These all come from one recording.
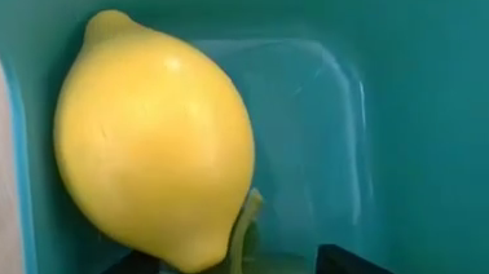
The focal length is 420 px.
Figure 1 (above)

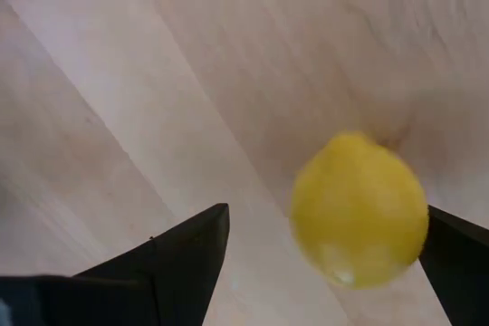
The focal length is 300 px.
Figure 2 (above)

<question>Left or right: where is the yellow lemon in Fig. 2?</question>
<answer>right</answer>
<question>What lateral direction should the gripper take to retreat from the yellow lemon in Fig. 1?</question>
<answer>right</answer>
